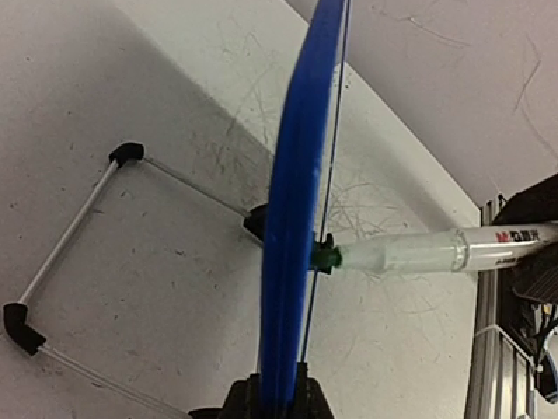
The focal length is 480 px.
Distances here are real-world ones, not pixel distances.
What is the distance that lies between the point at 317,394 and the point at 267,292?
0.03m

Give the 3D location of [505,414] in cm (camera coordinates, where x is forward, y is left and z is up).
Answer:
(40.3, -21.7, -20.4)

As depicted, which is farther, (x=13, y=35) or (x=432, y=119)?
(x=432, y=119)

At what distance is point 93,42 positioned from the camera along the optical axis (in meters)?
0.34

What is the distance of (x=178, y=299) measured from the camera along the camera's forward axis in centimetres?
27.3

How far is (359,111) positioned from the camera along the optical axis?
59.9cm

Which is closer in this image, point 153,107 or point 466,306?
point 153,107

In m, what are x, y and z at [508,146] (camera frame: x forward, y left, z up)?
(0.662, -0.347, 0.089)

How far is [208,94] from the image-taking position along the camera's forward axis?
40.4 cm

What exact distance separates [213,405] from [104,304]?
0.263 feet

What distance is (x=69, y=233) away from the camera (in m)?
0.25

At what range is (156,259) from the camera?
277 millimetres

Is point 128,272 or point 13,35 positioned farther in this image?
point 13,35

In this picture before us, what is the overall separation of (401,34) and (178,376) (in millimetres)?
578

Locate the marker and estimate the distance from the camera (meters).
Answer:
(460, 250), 0.100 meters

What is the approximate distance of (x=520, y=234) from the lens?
107 millimetres

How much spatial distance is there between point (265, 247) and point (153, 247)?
0.23 m

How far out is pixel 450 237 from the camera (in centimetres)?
10.0
